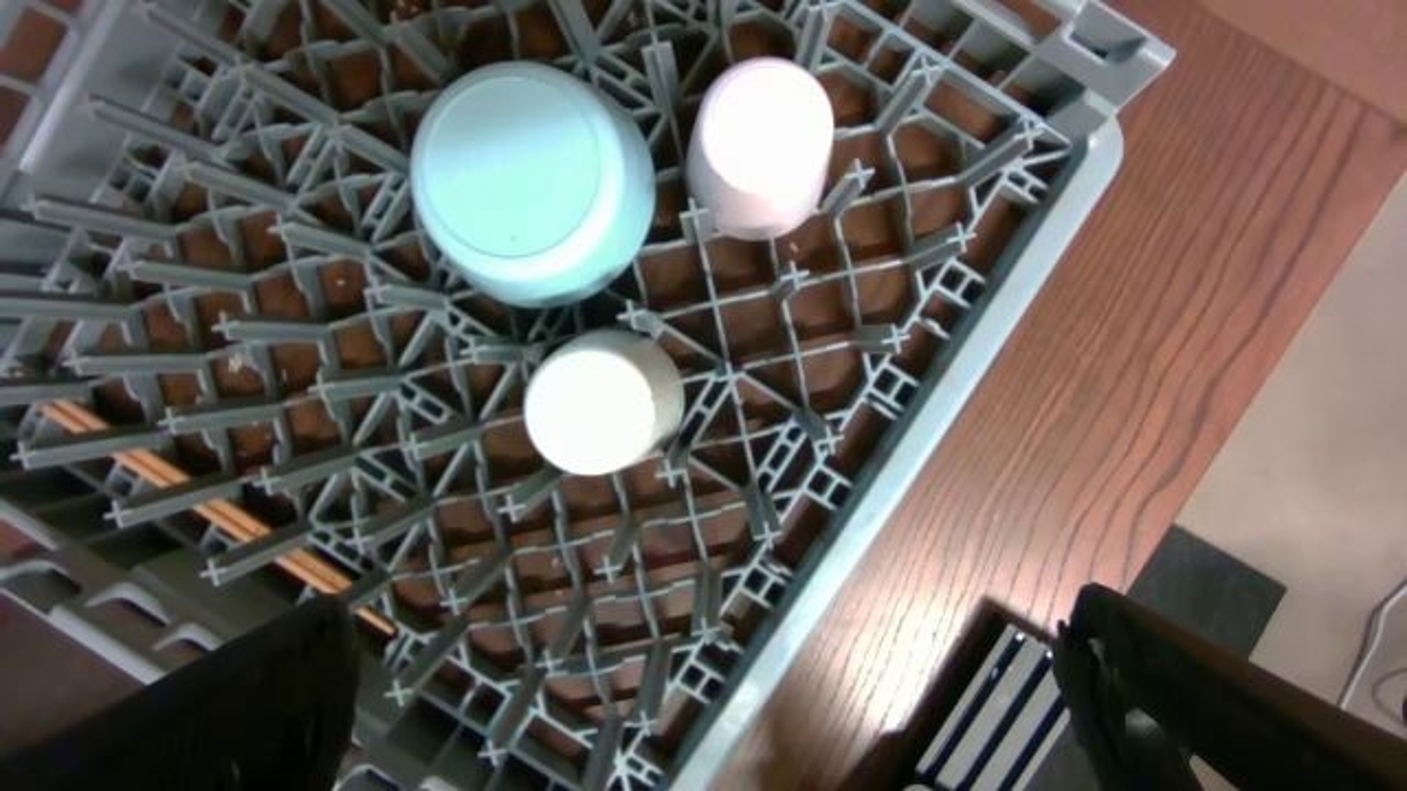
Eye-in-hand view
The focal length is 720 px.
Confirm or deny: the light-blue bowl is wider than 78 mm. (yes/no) yes
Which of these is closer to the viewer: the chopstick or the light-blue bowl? the light-blue bowl
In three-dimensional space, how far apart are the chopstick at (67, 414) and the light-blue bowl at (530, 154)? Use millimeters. roughly 333 mm
